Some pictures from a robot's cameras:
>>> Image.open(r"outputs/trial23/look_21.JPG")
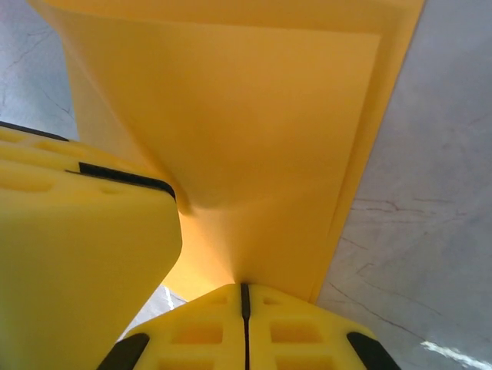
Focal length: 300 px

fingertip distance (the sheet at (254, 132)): 5.4 cm
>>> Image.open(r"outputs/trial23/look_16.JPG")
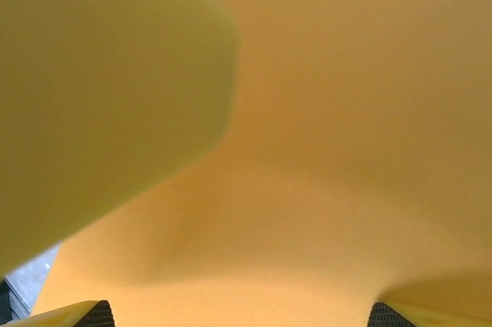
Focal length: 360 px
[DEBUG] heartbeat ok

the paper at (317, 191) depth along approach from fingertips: 1.3 cm
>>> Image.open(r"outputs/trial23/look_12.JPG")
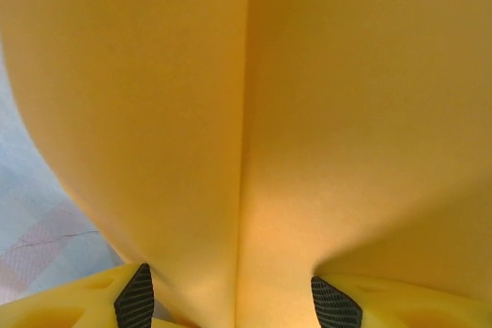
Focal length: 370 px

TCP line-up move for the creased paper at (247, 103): right: 0.1 cm / up: 4.9 cm
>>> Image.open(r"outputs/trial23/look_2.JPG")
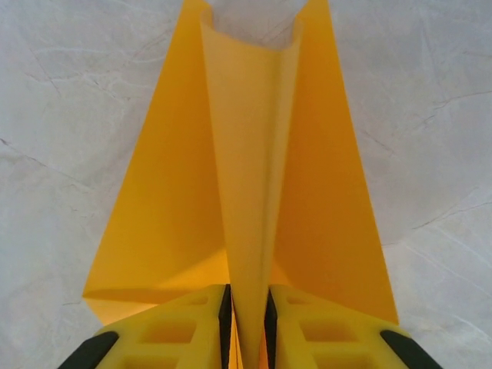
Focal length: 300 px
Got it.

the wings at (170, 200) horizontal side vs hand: left
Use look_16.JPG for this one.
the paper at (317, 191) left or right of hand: right
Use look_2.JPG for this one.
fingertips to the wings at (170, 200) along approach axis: 2.6 cm
